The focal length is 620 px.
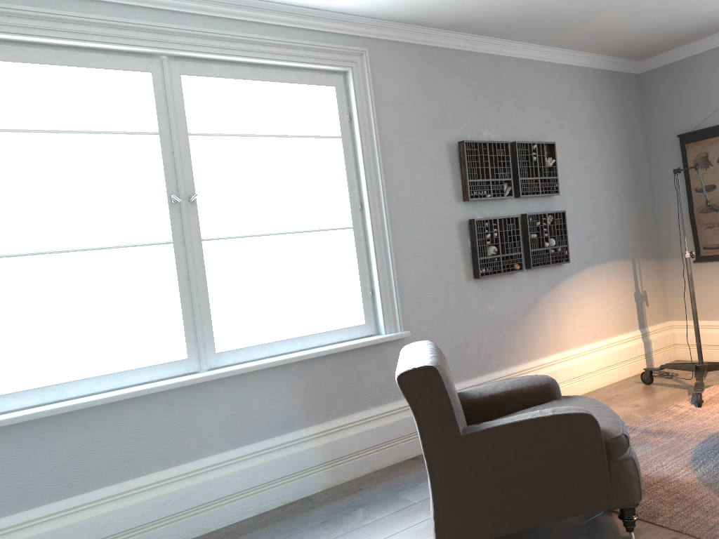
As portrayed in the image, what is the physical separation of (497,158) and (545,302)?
1.18 m

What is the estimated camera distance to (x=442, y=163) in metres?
4.24

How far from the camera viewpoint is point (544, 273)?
477 cm

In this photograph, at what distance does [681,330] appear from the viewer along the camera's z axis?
5.65 metres

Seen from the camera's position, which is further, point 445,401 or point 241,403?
point 241,403

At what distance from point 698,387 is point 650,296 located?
160 centimetres

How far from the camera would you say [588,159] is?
5.20m

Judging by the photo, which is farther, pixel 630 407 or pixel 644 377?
pixel 644 377

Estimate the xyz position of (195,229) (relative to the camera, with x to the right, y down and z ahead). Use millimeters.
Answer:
(-854, -189, 3245)

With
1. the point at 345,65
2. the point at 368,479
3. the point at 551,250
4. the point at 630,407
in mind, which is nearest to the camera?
the point at 368,479

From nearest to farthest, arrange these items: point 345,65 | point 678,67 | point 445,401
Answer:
1. point 445,401
2. point 345,65
3. point 678,67

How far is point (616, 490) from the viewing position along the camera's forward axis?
2.40 meters

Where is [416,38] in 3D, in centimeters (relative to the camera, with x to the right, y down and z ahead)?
(38, -152, 415)

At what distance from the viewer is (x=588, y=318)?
5045 millimetres

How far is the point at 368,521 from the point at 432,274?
1.69 meters

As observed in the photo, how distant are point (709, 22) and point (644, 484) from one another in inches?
146

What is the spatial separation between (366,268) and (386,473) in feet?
4.00

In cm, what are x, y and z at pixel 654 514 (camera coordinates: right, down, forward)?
(125, 106, 265)

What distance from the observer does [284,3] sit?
3.50 m

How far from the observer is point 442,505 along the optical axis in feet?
8.11

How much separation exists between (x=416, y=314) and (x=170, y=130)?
1.86m

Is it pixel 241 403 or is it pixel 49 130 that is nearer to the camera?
pixel 49 130

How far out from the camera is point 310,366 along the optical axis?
139 inches
